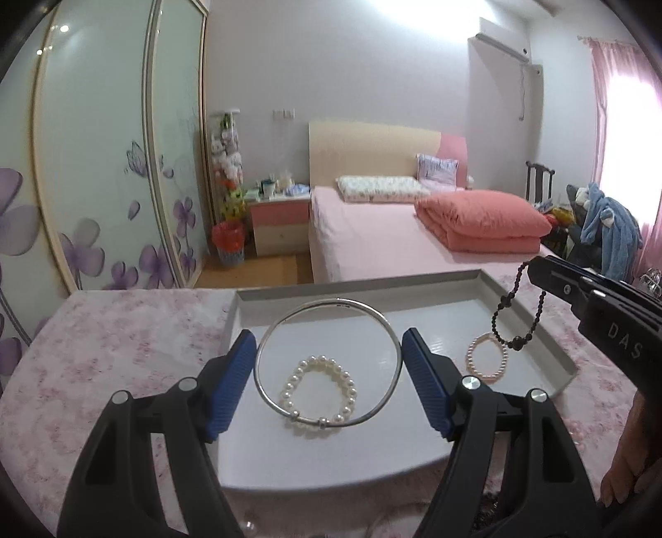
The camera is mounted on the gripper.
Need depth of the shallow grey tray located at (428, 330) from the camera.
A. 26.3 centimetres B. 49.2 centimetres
A. 26.3 centimetres
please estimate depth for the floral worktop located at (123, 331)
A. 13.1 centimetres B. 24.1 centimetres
B. 24.1 centimetres
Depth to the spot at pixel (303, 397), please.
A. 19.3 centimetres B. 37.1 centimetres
A. 19.3 centimetres
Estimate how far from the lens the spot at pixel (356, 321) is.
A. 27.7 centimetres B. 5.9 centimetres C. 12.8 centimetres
A. 27.7 centimetres
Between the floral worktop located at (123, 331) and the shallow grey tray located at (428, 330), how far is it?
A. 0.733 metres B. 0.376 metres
B. 0.376 metres
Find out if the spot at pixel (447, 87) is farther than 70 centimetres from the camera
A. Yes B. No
A. Yes
